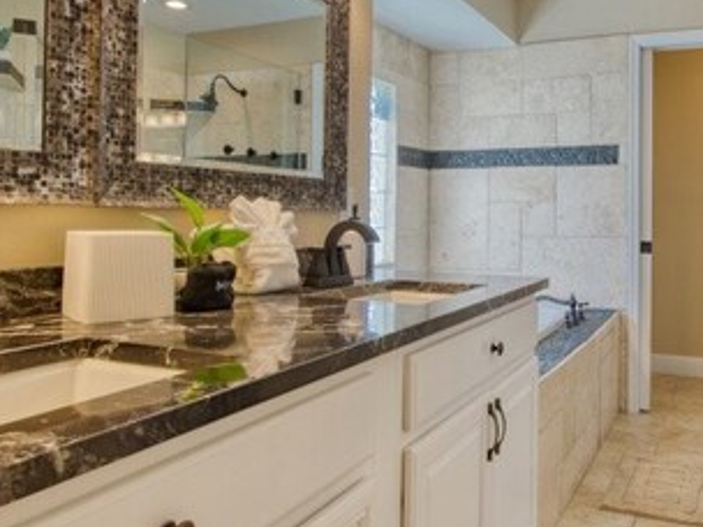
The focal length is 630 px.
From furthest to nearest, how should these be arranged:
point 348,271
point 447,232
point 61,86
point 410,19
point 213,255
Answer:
point 447,232 → point 410,19 → point 348,271 → point 213,255 → point 61,86

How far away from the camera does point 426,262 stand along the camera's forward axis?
12.8 ft

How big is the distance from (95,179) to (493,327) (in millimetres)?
930

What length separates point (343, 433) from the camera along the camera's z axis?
993mm

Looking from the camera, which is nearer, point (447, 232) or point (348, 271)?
point (348, 271)

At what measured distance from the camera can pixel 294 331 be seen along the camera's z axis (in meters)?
1.11

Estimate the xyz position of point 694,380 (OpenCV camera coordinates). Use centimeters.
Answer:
(232, 79, 400)

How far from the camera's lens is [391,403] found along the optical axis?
1.13 meters

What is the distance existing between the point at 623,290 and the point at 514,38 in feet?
5.19

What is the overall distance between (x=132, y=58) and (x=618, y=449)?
266cm

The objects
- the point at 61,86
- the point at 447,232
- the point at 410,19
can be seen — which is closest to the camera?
the point at 61,86

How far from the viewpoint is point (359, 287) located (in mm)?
1847

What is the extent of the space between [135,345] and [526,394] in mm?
1174

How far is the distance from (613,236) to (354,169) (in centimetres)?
186

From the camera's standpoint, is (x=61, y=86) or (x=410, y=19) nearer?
(x=61, y=86)

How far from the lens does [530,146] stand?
3556 millimetres

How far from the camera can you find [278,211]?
165 cm

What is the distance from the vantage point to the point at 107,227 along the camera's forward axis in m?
1.40

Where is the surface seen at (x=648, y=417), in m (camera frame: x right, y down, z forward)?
(1.66, 0.86, 3.35)

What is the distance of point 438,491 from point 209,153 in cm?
95

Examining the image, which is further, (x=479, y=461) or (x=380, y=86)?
(x=380, y=86)

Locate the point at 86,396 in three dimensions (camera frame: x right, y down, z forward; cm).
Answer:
(-37, 19, 102)

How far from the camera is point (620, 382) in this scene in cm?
337
